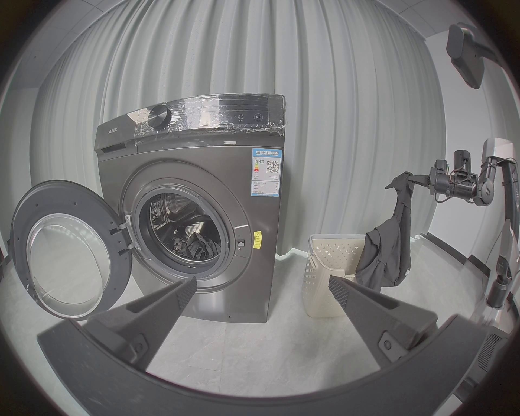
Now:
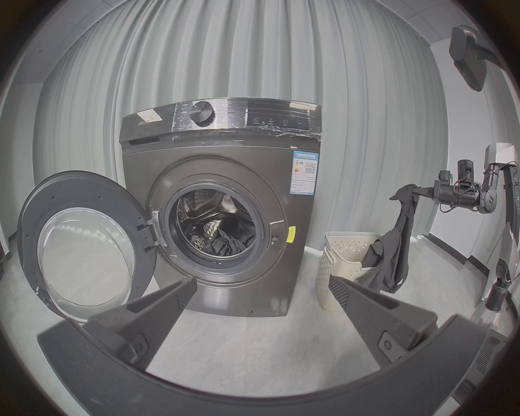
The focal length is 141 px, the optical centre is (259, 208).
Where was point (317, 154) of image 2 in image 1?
[280, 150]
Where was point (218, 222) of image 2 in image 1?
[201, 224]
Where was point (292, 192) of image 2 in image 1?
[253, 194]
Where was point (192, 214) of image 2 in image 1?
[173, 217]
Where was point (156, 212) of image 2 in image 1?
[128, 216]
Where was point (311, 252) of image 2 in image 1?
[301, 254]
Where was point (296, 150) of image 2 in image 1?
[255, 148]
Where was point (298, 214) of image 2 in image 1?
[263, 218]
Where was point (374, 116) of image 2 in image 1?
[365, 111]
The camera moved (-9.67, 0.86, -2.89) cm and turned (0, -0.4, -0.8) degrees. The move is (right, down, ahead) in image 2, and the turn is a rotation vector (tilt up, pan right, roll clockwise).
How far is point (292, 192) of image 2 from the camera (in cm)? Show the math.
Match in image 1: (253, 194)
Lens distortion: small
Corrected for the turn = (253, 194) rotated by (0, 0.4, 0.8) degrees = (254, 194)
Disparity in x = 254 - 292 = -38 px
Pixels from centre = 254 - 259 = -5 px
Depth = (focal length × move right - pixels from centre × move ahead) / disparity = (141 × (-9.67) - (-5) × (-2.89)) / (-38) = (-1363.47 - 14.45) / (-38) = -1377.92 / (-38) = 36.3 cm
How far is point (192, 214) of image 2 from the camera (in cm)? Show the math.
Match in image 1: (173, 217)
Lens distortion: too large to triangulate
Depth by eye ≈ 70.9 cm
